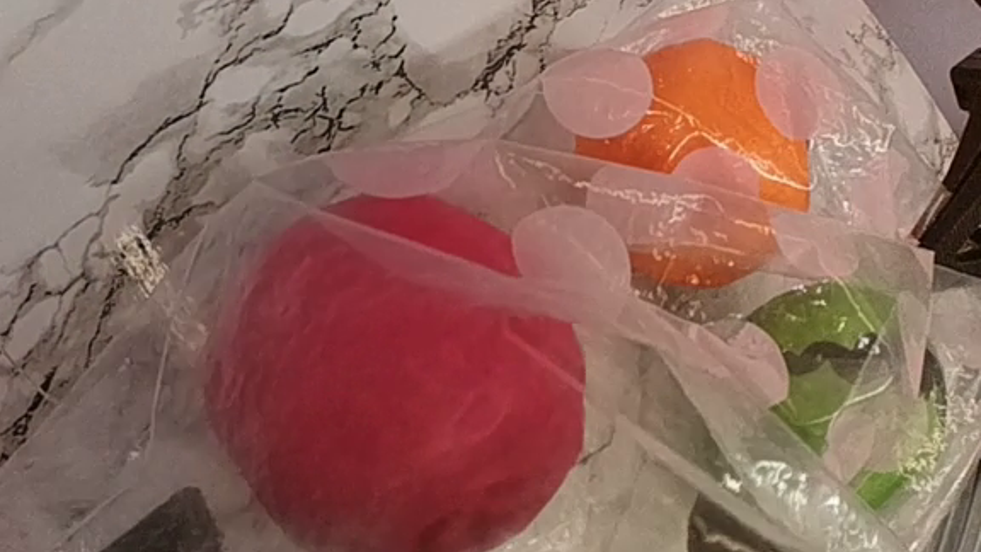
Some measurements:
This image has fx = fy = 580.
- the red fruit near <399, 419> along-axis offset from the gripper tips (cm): 1.2
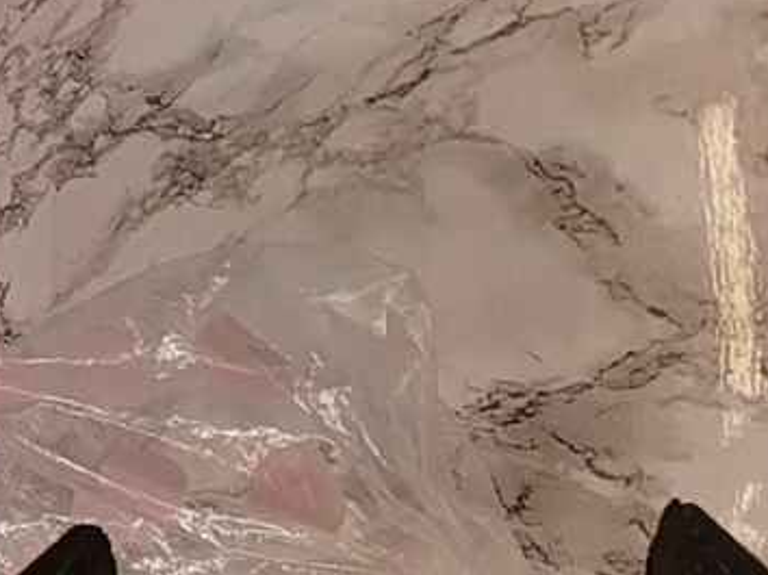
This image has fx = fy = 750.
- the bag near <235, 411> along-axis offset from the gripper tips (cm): 16.7
